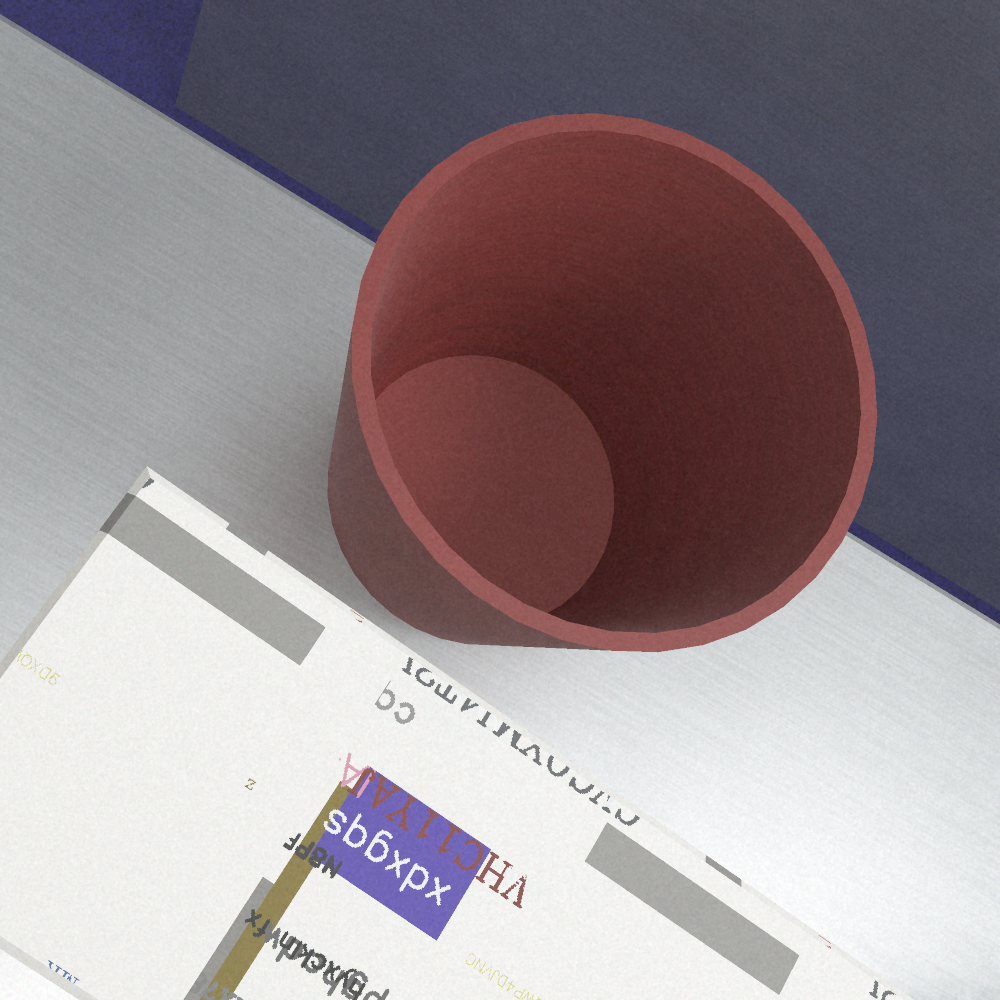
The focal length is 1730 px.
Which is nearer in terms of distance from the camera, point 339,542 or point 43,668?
point 43,668

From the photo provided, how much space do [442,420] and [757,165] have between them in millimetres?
503

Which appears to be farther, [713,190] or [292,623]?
[713,190]

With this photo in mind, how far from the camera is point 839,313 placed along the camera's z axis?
0.950 ft

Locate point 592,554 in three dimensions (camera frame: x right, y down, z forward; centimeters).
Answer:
(1.9, 1.1, 35.3)

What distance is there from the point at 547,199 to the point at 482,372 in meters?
0.061

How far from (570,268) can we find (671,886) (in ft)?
0.619

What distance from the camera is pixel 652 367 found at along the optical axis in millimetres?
336

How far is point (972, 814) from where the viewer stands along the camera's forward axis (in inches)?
14.54

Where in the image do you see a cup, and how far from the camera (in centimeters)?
(598,395), 35.2 centimeters

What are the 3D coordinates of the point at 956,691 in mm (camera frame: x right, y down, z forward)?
(99, 42, 375)

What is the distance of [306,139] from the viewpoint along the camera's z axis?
992mm

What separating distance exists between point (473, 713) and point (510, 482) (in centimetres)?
20.3

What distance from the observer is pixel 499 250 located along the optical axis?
31.5 cm

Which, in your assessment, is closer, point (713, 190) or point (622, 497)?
point (713, 190)

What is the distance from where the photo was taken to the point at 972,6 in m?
0.660

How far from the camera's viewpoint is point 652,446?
34.4cm

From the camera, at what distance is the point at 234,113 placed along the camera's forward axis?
100.4 cm
